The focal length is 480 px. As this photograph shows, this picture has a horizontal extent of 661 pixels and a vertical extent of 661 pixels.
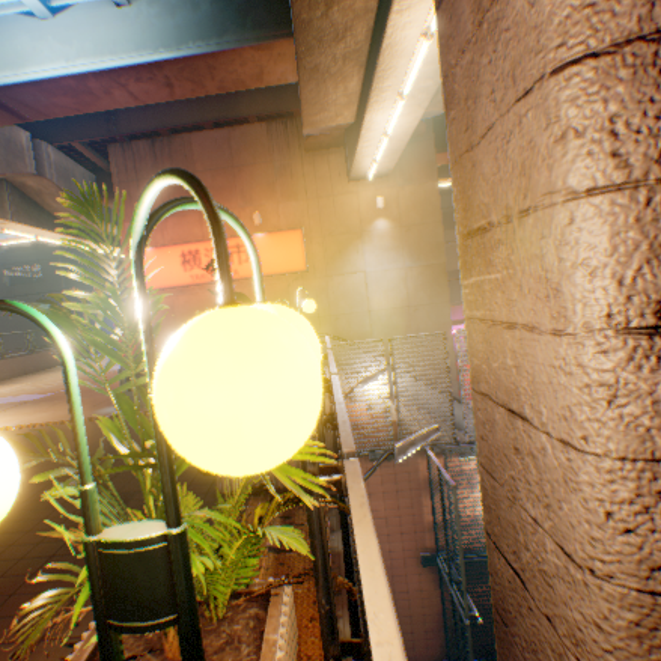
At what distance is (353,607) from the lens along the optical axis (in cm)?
354

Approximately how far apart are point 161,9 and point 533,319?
11.9 meters

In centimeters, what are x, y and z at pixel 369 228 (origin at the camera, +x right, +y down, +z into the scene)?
(139, -385, 1841)

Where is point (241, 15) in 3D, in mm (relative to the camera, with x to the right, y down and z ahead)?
(-1978, -6852, 10450)

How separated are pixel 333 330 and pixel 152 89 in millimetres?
10199

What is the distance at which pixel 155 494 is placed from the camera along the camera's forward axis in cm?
220

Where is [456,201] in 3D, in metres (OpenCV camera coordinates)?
(0.63, -0.66, 2.54)

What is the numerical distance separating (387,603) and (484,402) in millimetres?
1445

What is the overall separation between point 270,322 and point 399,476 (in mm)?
10335

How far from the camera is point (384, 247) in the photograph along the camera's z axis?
1847 centimetres

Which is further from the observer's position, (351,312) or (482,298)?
(351,312)

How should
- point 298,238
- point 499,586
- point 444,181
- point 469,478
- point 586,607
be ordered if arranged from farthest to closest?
point 444,181
point 298,238
point 469,478
point 499,586
point 586,607

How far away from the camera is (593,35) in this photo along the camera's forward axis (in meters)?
1.43

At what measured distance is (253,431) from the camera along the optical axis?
68 cm

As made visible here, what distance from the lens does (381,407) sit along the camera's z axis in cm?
1060

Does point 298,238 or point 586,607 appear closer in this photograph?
point 586,607

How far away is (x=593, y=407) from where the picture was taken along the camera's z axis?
1.55 m

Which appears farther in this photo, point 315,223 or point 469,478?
point 315,223

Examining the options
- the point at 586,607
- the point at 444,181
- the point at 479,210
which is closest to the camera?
the point at 586,607

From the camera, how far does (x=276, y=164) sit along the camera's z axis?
1816cm

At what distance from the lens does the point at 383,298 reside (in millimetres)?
18601

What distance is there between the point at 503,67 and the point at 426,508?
33.0 ft

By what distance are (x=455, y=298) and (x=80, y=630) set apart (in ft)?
147
